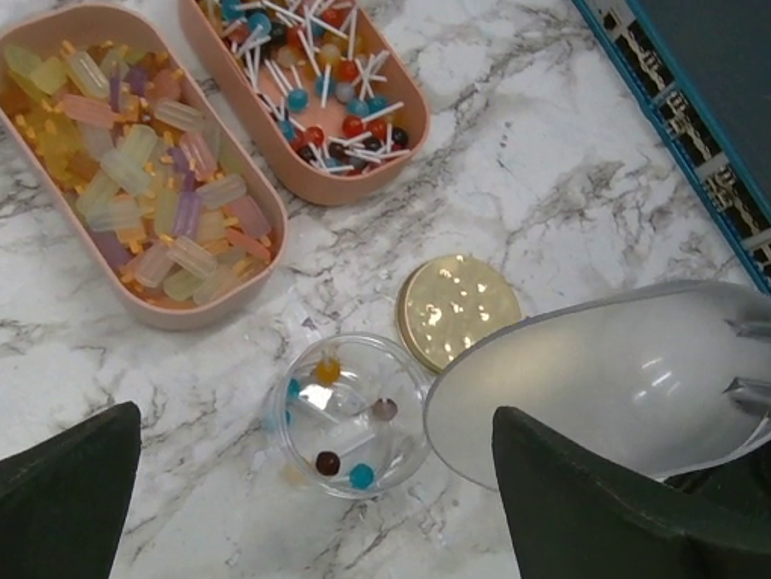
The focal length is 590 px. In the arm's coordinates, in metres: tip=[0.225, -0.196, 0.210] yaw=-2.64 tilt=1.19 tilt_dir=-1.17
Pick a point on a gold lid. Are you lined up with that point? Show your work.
Gold lid: at (457, 312)
Spot straight below the gripper: (242, 481)
Gap right in the image ≈ 0.131 m
Gap up in the image ≈ 0.107 m
Image right, in the arm's axes = (cos(yaw), sin(yaw)) = (cos(-2.64), sin(-2.64)) = (-0.877, -0.481)
Image up, in the arm's axes = (-sin(yaw), cos(yaw)) = (0.481, -0.877)
Move = gap right * image right + gap up * image up = 0.131 * (-0.877, -0.481) + 0.107 * (0.481, -0.877) = (-0.063, -0.157) m
Target = tip + move = (0.225, -0.196) + (-0.063, -0.157) = (0.162, -0.353) m
Length of the move = sqrt((-0.063)^2 + (-0.157)^2) = 0.169 m
Lined up (within 0.02 m)? 0.169 >= 0.02, so no
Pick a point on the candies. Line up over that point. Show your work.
Candies: at (142, 156)
Spot straight below the gripper: (242, 481)
Gap right in the image ≈ -0.068 m
Gap up in the image ≈ 0.176 m
Image right, in the arm's axes = (cos(yaw), sin(yaw)) = (cos(-2.64), sin(-2.64)) = (-0.877, -0.481)
Image up, in the arm's axes = (-sin(yaw), cos(yaw)) = (0.481, -0.877)
Move = gap right * image right + gap up * image up = -0.068 * (-0.877, -0.481) + 0.176 * (0.481, -0.877) = (0.144, -0.122) m
Target = tip + move = (0.225, -0.196) + (0.144, -0.122) = (0.369, -0.318) m
Length of the move = sqrt(0.144^2 + (-0.122)^2) = 0.189 m
Lined up before moving (within 0.02 m)? 0.189 >= 0.02, so no
